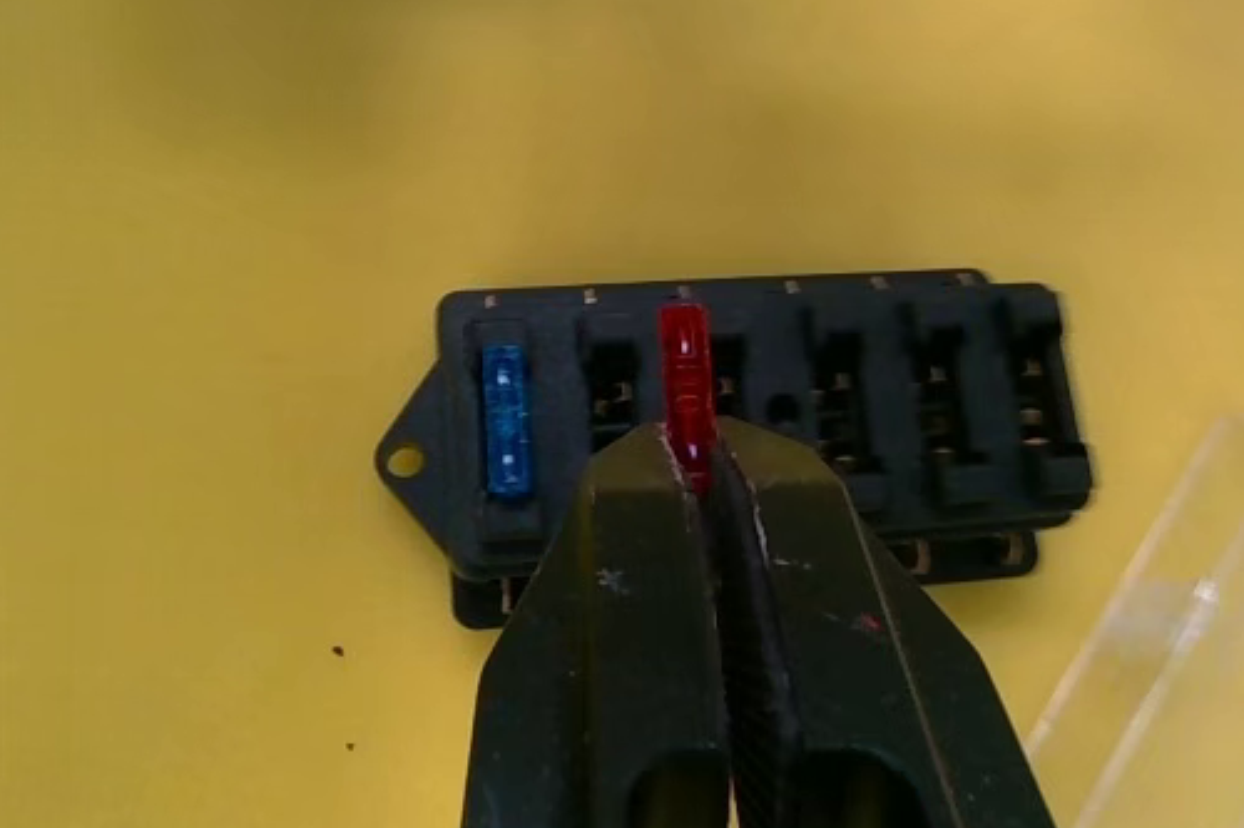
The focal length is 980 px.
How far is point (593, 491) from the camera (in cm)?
7.6
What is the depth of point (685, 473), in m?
0.083
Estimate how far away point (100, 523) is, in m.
0.143
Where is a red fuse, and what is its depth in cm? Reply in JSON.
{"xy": [682, 351], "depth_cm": 9.8}
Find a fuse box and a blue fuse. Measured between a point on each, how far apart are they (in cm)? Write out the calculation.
Fuse box: at (782, 344), depth ≈ 14.7 cm
Blue fuse: at (506, 418), depth ≈ 13.7 cm
Gap in the image plane ≈ 4.2 cm
Depth gap = 14.7 - 13.7 = 1.0 cm
Total distance = √(gap in the image plane² + depth gap²) = √(4.2² + 1.0²) = 4.3 cm
